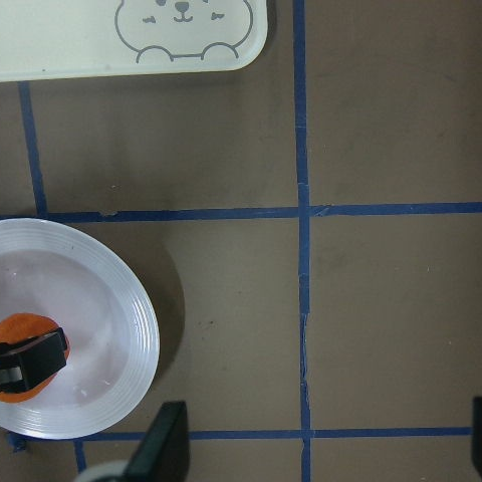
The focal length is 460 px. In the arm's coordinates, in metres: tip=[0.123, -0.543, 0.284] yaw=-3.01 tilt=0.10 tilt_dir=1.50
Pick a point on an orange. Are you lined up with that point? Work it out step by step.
Orange: at (19, 326)
Going straight down, the gripper lands at: (311, 245)
Error right in the image ≈ -0.252 m
Error up in the image ≈ -0.056 m
Image right, in the arm's axes = (cos(yaw), sin(yaw)) = (cos(-3.01), sin(-3.01)) = (-0.991, -0.131)
Image up, in the arm's axes = (-sin(yaw), cos(yaw)) = (0.131, -0.991)
Move = error right × image right + error up × image up = -0.252 × (-0.991, -0.131) + (-0.056) × (0.131, -0.991) = (0.242, 0.089) m
Goal = tip + move = (0.123, -0.543) + (0.242, 0.089) = (0.365, -0.454) m
Distance to move = √(0.242² + 0.089²) = 0.258 m
Lined up (within 0.02 m)? 0.258 ≥ 0.02, so no
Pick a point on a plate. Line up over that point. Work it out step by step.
Plate: at (36, 266)
Going straight down, the gripper lands at: (311, 245)
Error right in the image ≈ -0.256 m
Error up in the image ≈ -0.014 m
Image right, in the arm's axes = (cos(yaw), sin(yaw)) = (cos(-3.01), sin(-3.01)) = (-0.991, -0.131)
Image up, in the arm's axes = (-sin(yaw), cos(yaw)) = (0.131, -0.991)
Move = error right × image right + error up × image up = -0.256 × (-0.991, -0.131) + (-0.014) × (0.131, -0.991) = (0.252, 0.047) m
Goal = tip + move = (0.123, -0.543) + (0.252, 0.047) = (0.375, -0.496) m
Distance to move = √(0.252² + 0.047²) = 0.256 m
Already lined up (within 0.02 m)? 0.256 ≥ 0.02, so no
